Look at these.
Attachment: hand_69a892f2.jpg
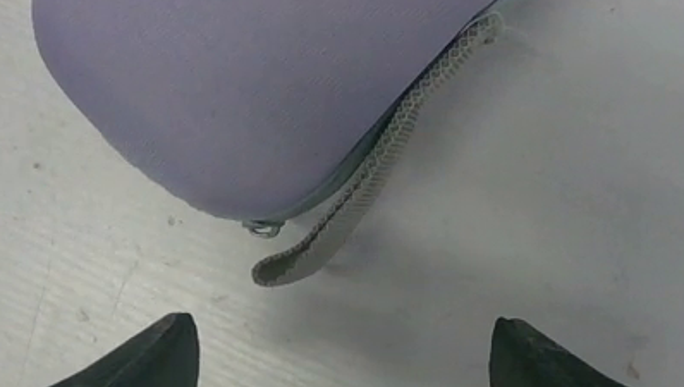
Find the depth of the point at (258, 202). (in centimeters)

13.7

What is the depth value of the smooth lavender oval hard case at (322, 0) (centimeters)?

12.5

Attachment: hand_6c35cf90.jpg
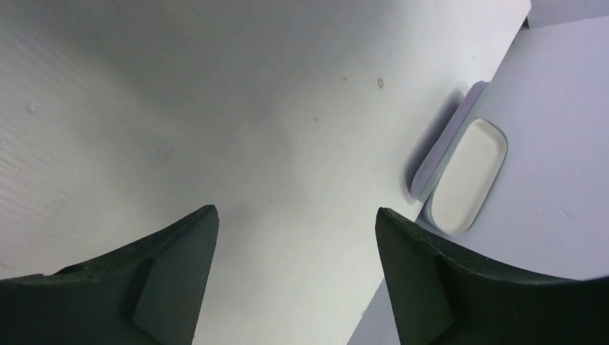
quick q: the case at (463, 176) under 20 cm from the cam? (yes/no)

no

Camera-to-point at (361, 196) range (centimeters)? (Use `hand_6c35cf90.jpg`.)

34.8

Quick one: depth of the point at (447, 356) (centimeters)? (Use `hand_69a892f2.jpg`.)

18.5

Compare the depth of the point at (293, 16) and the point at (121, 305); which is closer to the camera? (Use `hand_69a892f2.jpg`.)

point at (293, 16)

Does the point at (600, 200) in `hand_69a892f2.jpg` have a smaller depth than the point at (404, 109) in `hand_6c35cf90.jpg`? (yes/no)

yes

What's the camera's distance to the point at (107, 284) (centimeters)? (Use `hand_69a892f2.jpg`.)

19.2

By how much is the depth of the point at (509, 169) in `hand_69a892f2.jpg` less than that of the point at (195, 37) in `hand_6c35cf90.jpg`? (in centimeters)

3.7

